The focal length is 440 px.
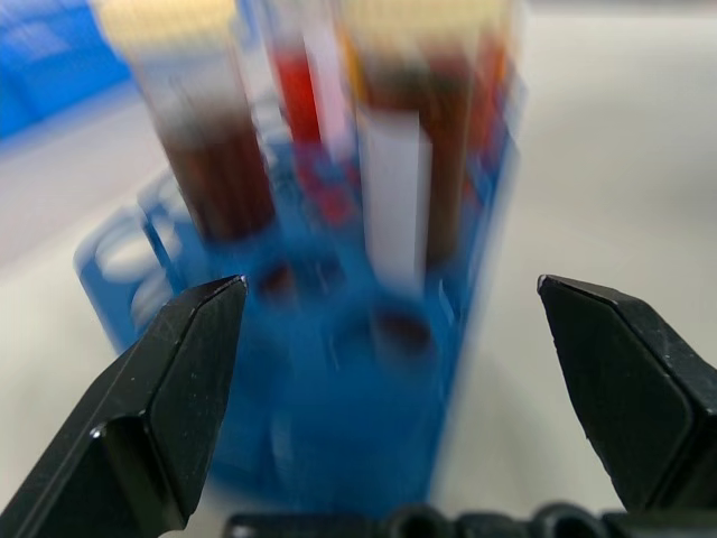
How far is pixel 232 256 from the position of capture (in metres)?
0.147

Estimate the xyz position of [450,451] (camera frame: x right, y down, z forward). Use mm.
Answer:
(28, 53, 129)

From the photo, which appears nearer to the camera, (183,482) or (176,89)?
(183,482)

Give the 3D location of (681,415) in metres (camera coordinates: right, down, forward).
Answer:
(0.045, 0.020, 0.060)

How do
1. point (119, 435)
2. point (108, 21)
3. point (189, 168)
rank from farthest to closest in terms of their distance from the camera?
point (189, 168), point (108, 21), point (119, 435)

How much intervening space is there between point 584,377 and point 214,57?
0.358 ft

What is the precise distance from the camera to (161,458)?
0.062 metres

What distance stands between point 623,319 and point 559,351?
0.023m

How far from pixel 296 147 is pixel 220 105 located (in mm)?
81

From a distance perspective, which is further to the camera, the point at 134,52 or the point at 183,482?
the point at 134,52

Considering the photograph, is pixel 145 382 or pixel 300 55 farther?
pixel 300 55

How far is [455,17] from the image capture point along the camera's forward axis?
90 millimetres

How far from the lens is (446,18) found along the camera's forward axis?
0.090m

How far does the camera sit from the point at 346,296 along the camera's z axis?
0.436ft

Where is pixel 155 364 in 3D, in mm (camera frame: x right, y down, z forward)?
(-29, 14, 64)

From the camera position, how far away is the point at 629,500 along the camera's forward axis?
7.1cm

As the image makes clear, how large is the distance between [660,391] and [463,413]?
0.078m

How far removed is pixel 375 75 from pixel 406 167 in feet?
0.075

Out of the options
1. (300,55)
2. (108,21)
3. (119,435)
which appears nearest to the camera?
(119,435)

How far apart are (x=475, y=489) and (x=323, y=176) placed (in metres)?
0.127

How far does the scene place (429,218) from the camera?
0.120 meters

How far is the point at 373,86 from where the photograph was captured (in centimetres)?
10.1

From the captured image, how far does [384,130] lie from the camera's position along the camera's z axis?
0.350ft
